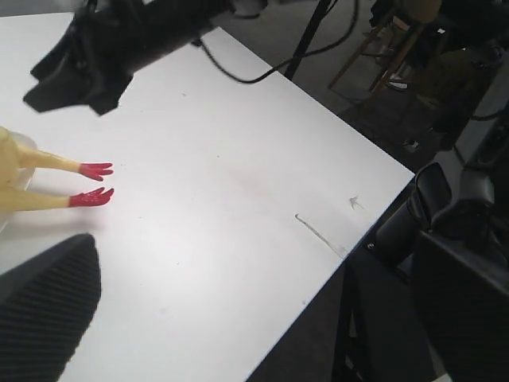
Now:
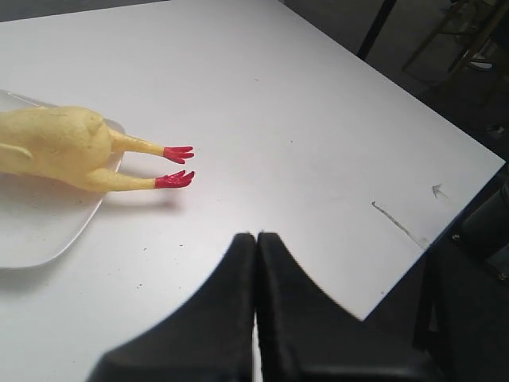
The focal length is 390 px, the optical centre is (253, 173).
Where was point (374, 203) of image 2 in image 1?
[297, 215]
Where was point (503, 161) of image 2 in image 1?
[413, 174]
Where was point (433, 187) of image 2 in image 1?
[351, 199]
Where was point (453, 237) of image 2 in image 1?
[368, 246]
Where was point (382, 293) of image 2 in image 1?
[303, 303]
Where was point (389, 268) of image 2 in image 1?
[310, 278]
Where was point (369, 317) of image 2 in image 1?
[292, 328]
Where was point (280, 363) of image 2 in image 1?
on the gripper
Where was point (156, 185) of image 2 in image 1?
[70, 204]
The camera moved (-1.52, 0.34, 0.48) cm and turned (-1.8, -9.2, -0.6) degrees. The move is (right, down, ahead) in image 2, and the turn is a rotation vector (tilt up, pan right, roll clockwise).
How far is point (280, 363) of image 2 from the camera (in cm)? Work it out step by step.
Same point in image 1: it moves with the camera, so can't triangulate
Depth by eye ≈ 5.6 cm
